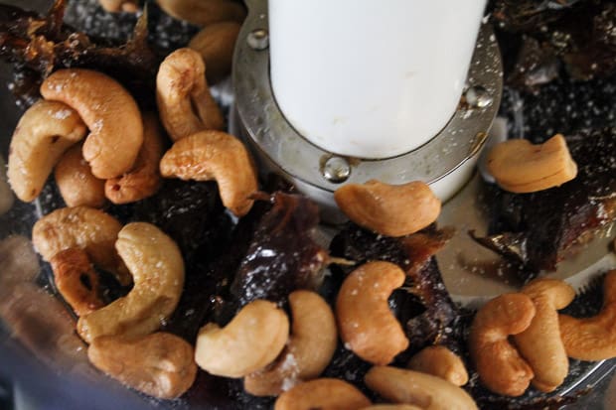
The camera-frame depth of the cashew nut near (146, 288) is 26cm.
